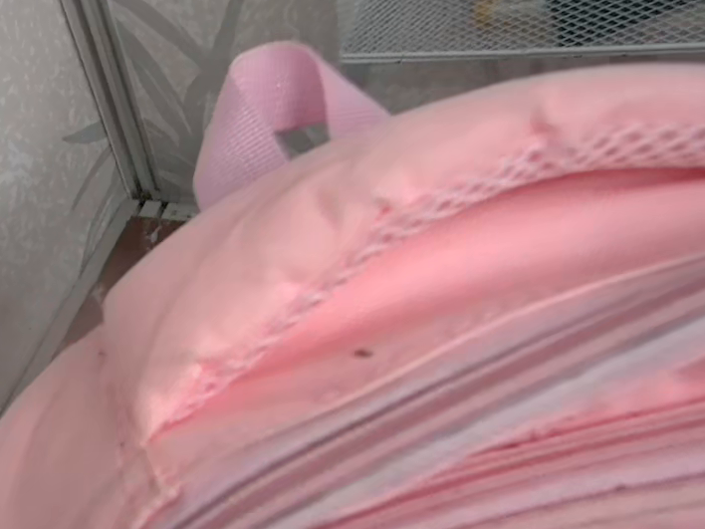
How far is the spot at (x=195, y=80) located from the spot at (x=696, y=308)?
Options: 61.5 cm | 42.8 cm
61.5 cm
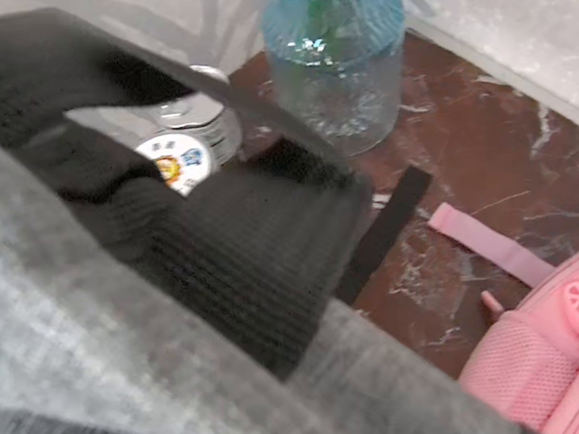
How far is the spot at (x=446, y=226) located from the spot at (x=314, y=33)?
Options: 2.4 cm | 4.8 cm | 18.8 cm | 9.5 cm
18.8 cm
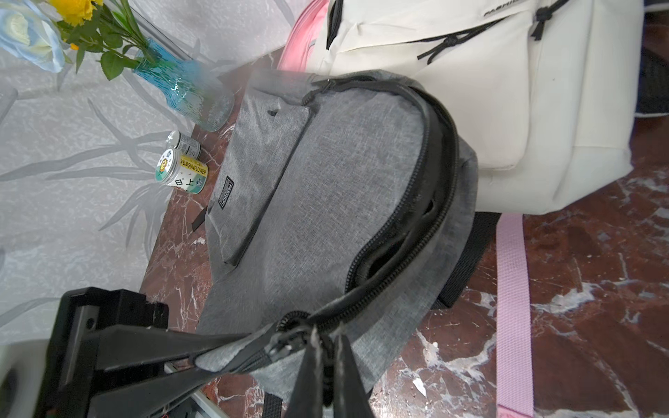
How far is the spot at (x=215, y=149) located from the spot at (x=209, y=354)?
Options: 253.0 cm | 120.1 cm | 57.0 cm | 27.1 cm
57.0 cm
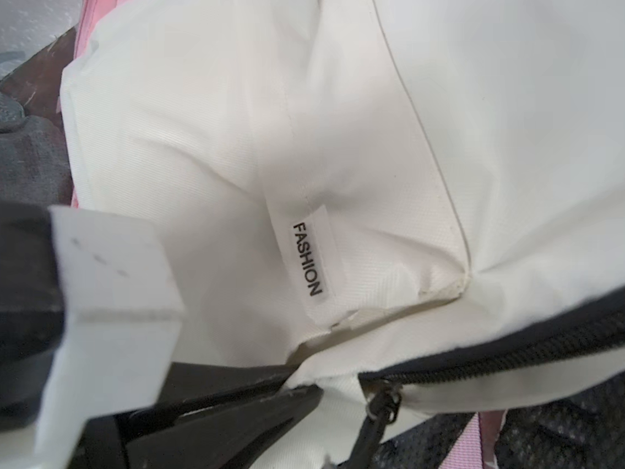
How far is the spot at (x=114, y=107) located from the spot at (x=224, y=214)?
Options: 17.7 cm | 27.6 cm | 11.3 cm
11.3 cm
